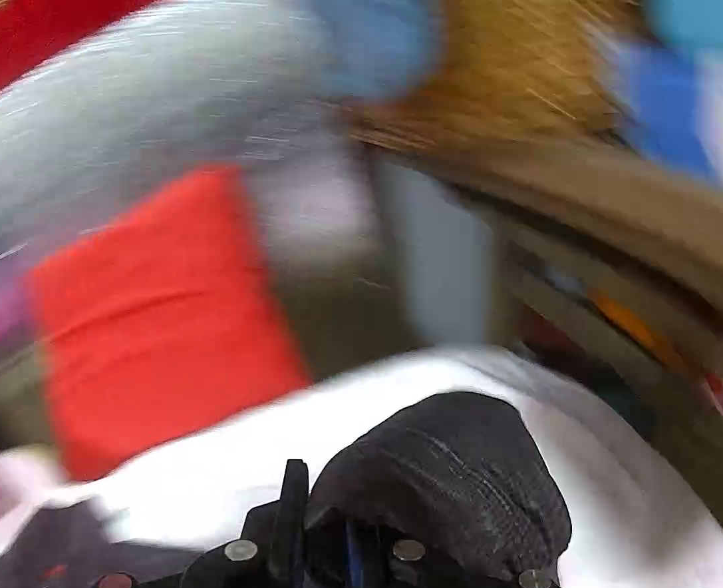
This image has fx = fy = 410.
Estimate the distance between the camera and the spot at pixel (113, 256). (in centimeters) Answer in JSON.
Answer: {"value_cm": 50.2}
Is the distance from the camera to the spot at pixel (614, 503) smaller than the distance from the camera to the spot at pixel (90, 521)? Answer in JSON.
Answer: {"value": true}
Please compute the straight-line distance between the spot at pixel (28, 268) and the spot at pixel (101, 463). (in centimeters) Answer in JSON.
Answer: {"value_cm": 35.3}
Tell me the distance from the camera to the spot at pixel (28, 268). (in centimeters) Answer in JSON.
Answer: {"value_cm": 50.4}
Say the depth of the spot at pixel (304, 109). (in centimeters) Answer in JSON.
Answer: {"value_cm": 56.7}
